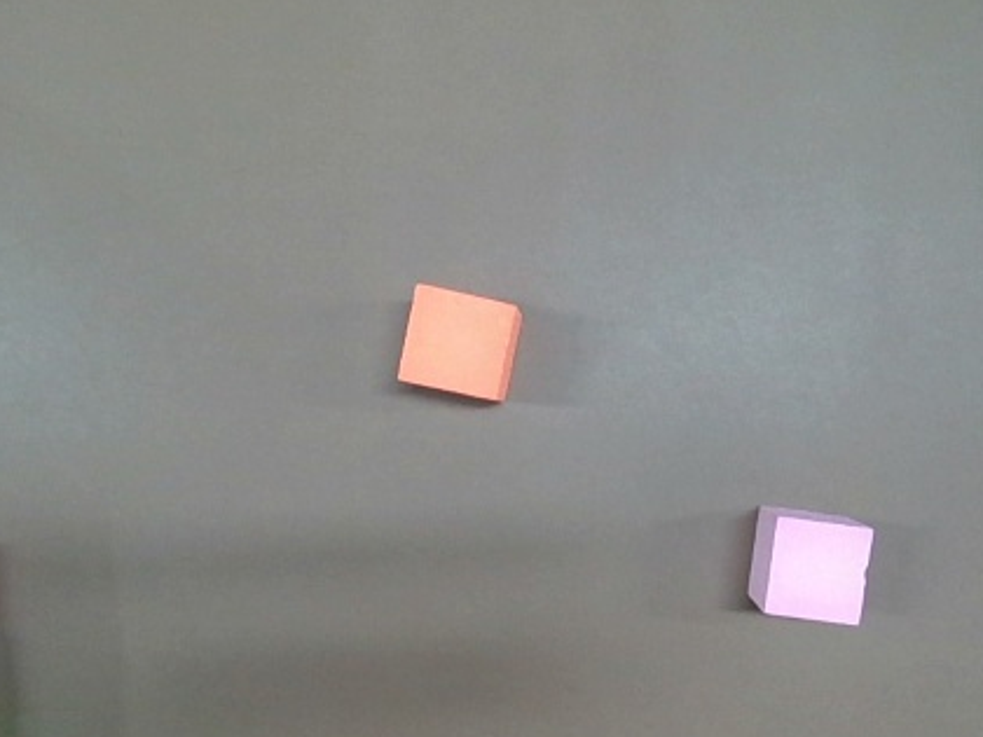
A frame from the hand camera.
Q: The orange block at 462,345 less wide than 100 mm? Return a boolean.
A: True
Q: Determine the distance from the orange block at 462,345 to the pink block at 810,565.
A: Approx. 251 mm
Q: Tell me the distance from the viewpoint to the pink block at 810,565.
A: Approx. 556 mm
